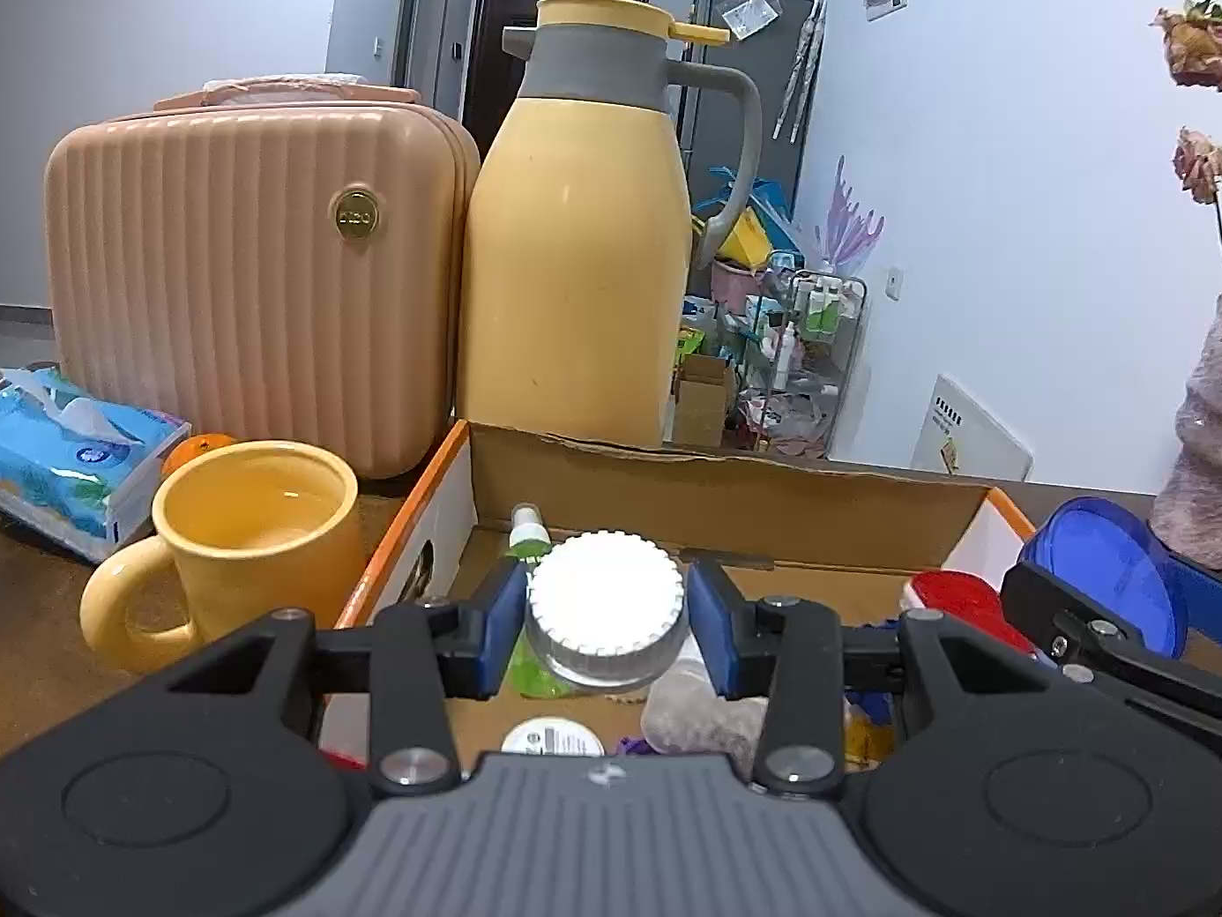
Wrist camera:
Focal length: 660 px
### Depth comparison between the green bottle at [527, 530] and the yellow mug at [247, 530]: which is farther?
The green bottle.

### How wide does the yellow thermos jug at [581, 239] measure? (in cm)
15.2 centimetres.

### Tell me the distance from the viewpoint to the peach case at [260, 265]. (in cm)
33.4 centimetres.

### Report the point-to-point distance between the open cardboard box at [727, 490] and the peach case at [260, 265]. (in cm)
29.9 centimetres.

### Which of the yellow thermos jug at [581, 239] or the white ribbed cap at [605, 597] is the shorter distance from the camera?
The white ribbed cap.

